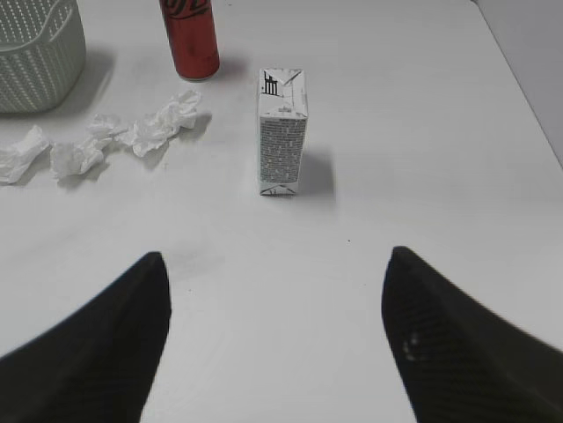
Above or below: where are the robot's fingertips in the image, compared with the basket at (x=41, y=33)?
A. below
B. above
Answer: A.
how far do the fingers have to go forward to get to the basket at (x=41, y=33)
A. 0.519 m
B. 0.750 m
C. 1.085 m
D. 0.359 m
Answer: D.
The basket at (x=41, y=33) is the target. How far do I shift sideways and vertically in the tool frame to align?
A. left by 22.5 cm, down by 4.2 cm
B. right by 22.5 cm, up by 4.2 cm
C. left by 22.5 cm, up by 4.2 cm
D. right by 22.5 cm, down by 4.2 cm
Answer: C.
